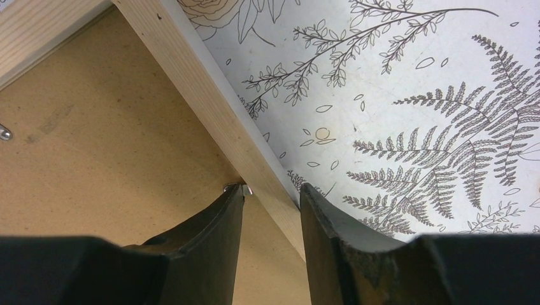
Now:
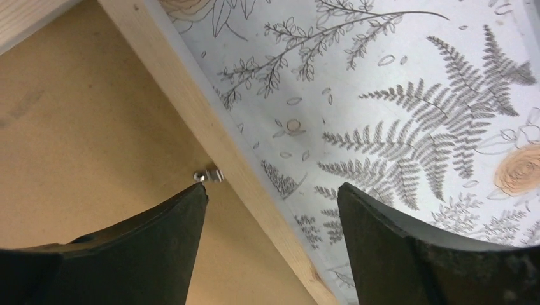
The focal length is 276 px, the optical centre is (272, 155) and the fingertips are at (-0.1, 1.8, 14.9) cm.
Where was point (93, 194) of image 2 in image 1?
[122, 207]
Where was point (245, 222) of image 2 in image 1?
[272, 234]
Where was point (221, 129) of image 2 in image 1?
[248, 140]
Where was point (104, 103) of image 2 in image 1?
[132, 118]
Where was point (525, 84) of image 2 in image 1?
out of view
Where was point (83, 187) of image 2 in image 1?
[112, 201]
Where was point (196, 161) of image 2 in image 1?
[226, 174]
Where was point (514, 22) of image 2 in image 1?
out of view
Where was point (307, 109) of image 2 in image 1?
[337, 116]
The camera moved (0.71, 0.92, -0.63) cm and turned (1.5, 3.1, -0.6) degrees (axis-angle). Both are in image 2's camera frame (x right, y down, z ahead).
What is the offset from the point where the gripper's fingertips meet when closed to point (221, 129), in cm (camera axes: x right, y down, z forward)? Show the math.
Match in image 1: (248, 140)
Lens distortion: small
Without the rotation = (248, 140) rotated by (-1.5, -3.1, 0.6) degrees = (233, 147)
Shift in y = 147 - 129 = 18 px
Pixels from centre = 147 - 155 = -8 px
Depth = (focal length * move down - pixels from centre * move ahead) / shift = (276 * 0.92 - (-8) * (-0.63)) / 18 = (253.92 - 5.04) / 18 = 248.88 / 18 = 13.8 cm
Right of the camera = (x - centre x) * depth / focal length = (221 - 272) * 13.8 / 276 = -2.6 cm
Down from the camera = (y - centre y) * depth / focal length = (129 - 155) * 13.8 / 276 = -1.3 cm
From the fingertips = (right, down, depth) - fingertips = (-2.6, -1.3, 13.8) - (-0.1, 1.8, 14.9) = (-2.5, -3.1, -1.1) cm
Is that point where the fingertips would close? no
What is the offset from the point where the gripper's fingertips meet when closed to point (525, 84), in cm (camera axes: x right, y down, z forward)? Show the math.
Match in image 1: out of view, so can't triangulate
Estimated depth ~ 15.2 cm
Right of the camera ~ 14.1 cm
Down from the camera ~ -4.0 cm
From the fingertips = (right, down, depth) - fingertips = (14.1, -4.0, 15.2) - (-0.1, 1.8, 14.9) = (14.2, -5.8, 0.3) cm
Is that point where the fingertips would close? no
